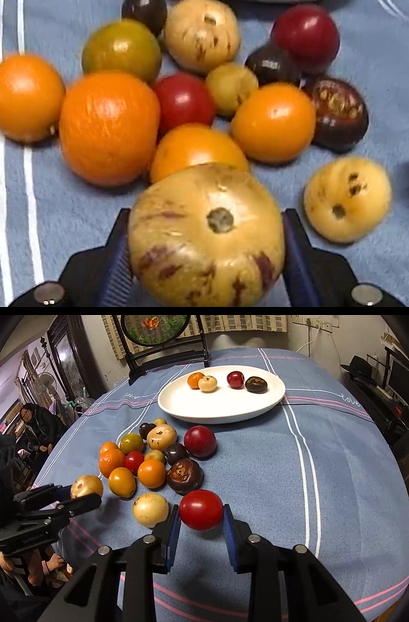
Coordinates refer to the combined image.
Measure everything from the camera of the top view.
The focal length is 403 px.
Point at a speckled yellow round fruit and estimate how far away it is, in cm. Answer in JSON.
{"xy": [207, 240], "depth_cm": 9.8}
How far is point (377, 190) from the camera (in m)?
0.154
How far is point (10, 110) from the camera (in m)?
0.154
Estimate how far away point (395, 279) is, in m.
0.160
